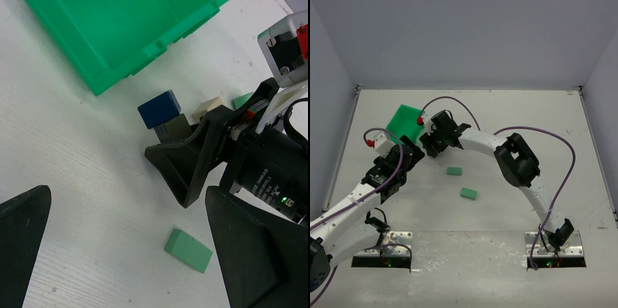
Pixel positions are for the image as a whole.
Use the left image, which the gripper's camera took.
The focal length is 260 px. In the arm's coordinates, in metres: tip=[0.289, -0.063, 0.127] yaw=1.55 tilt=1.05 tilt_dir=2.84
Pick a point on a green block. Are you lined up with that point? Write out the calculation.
Green block: pixel (188, 249)
Going straight down, the gripper lands at: (74, 202)
Offset right in the picture ≈ 0.135 m
Offset up in the picture ≈ -0.056 m
Picture right, in the arm's axes = (cos(yaw), sin(yaw)) = (cos(1.55), sin(1.55)) = (0.021, 1.000)
Picture up, in the arm's axes = (-sin(yaw), cos(yaw)) = (-1.000, 0.021)
Move = offset right * picture right + offset up * picture up = 0.135 * (0.021, 1.000) + (-0.056) * (-1.000, 0.021) = (0.059, 0.134) m
Target = tip + move = (0.289, -0.063) + (0.059, 0.134) = (0.348, 0.071) m
Distance to move = sqrt(0.059^2 + 0.134^2) = 0.146 m
Lined up (within 0.02 m)? 0.146 >= 0.02, so no
